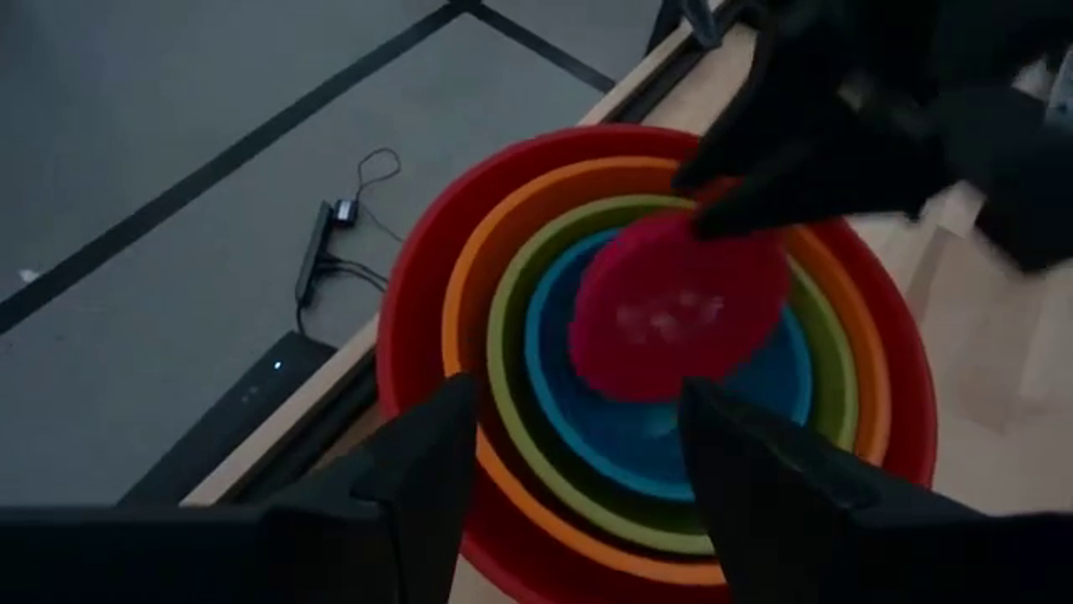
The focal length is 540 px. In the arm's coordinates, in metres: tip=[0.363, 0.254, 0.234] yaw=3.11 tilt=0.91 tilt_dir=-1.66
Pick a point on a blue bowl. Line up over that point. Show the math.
Blue bowl: at (621, 435)
Spot straight below the gripper: (543, 522)
Gap right in the picture ≈ 0.042 m
Gap up in the picture ≈ 0.049 m
Picture right, in the arm's axes = (cos(yaw), sin(yaw)) = (cos(3.11), sin(3.11)) = (-1.000, 0.032)
Picture up, in the arm's axes = (-sin(yaw), cos(yaw)) = (-0.032, -1.000)
Move = gap right × picture right + gap up × picture up = 0.042 × (-1.000, 0.032) + 0.049 × (-0.032, -1.000) = (-0.044, -0.048) m
New position = tip + move = (0.363, 0.254) + (-0.044, -0.048) = (0.319, 0.206) m
Distance to move = √((-0.044)² + (-0.048)²) = 0.065 m
Lined up before moving (within 0.02 m)? 0.065 ≥ 0.02, so no
